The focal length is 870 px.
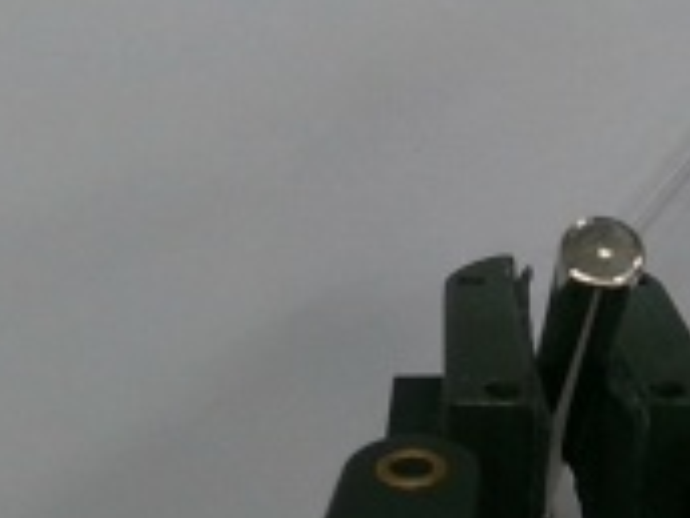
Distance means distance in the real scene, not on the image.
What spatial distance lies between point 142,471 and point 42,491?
0.01 metres

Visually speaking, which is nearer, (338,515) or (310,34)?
(338,515)

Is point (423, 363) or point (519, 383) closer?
point (519, 383)

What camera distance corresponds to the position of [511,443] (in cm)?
7.8

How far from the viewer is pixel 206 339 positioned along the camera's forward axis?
0.14 metres

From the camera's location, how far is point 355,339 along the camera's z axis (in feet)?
0.45

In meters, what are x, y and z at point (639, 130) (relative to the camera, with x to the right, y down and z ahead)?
(0.054, -0.023, 0.153)

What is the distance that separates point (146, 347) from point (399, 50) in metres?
0.07

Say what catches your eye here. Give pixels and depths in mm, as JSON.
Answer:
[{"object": "corner stud", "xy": [603, 254], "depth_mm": 79}]

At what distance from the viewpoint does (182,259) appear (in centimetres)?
15.0

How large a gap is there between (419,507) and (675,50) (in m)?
0.13

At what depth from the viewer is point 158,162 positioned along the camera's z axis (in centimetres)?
16.1

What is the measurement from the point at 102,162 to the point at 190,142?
0.02m

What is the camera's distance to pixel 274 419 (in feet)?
0.43

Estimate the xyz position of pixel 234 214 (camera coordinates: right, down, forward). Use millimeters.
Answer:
(-18, -7, 153)

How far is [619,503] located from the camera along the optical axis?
0.08 metres

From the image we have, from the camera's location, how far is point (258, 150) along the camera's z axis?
160mm

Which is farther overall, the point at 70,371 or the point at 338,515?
the point at 70,371
